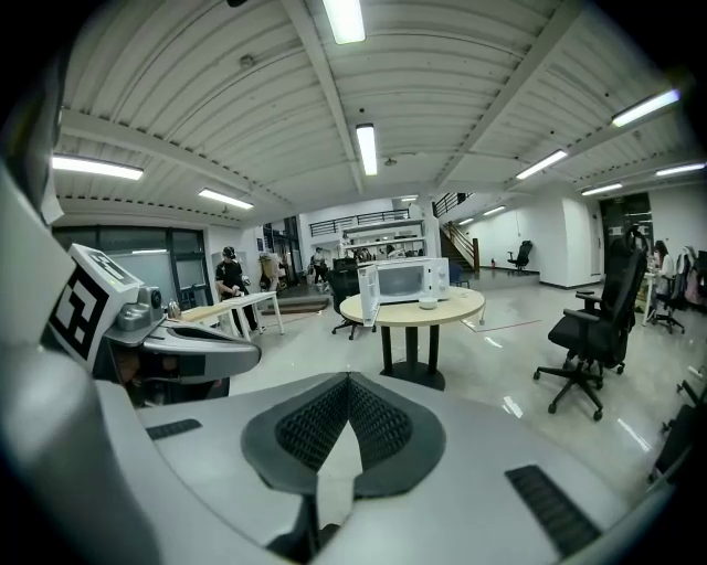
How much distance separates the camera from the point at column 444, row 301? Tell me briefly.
Somewhere near 3.1 ft.

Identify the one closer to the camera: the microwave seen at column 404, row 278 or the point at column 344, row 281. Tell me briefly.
It looks like the microwave seen at column 404, row 278 is nearer.

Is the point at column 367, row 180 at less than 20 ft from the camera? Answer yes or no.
Yes

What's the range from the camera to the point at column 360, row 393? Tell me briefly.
Estimated at 0.3 ft.

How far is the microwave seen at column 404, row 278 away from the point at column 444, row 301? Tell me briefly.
Looks like 1.2 ft.

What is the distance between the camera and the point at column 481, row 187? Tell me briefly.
Maybe 10.8 ft.

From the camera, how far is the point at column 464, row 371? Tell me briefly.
Looks like 4.2 ft.

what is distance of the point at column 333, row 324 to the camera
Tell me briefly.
Somewhere near 9.7 ft.

